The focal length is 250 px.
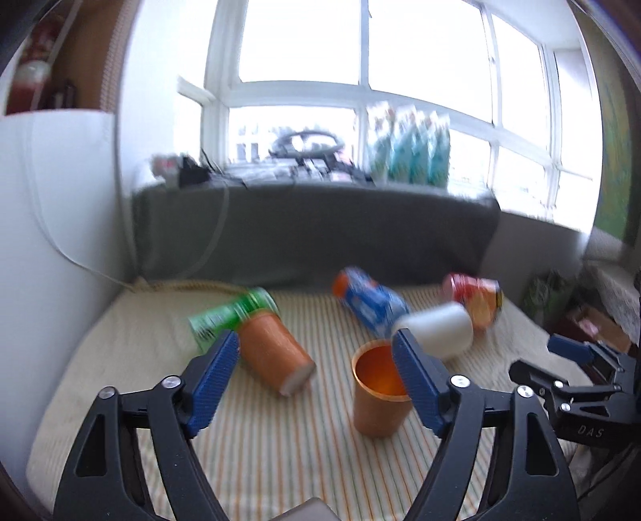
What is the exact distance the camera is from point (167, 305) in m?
0.390

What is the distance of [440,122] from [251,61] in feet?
3.190

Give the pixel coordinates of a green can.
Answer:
(230, 315)

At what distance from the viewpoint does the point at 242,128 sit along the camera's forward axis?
1061 millimetres

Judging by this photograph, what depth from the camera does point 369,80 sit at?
38.43 inches

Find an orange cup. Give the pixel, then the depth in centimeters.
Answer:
(379, 395), 16.7 centimeters

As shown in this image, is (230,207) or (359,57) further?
(359,57)

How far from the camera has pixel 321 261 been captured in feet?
1.604

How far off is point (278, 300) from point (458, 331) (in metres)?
0.299

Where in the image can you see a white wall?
[56, 225]

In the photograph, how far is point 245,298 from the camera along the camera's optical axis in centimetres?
32.3

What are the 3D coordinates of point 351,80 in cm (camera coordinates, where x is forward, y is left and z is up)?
(97.4, -17.5, 93.3)

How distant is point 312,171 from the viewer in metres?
0.541

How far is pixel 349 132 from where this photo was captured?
1.131m

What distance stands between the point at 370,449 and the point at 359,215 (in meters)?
0.392

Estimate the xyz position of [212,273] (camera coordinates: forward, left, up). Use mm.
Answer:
(474, 211, -15)

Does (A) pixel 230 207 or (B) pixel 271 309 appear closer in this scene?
(B) pixel 271 309

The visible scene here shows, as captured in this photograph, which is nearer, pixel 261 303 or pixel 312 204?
pixel 261 303

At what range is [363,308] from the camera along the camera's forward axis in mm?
353

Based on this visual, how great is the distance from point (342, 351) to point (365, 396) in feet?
0.502
